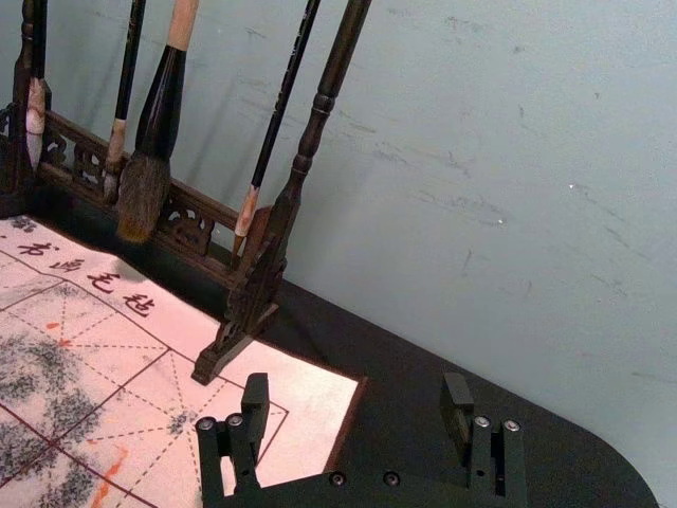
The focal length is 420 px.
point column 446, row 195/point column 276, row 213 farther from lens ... Point column 446, row 195
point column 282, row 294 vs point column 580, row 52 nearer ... Point column 580, row 52
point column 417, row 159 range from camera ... 0.380 meters
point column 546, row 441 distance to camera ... 0.377 meters
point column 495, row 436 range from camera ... 0.138 meters
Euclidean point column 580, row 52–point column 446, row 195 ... 0.149 meters
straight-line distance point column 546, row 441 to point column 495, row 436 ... 0.298 meters
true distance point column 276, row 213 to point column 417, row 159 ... 0.160 meters
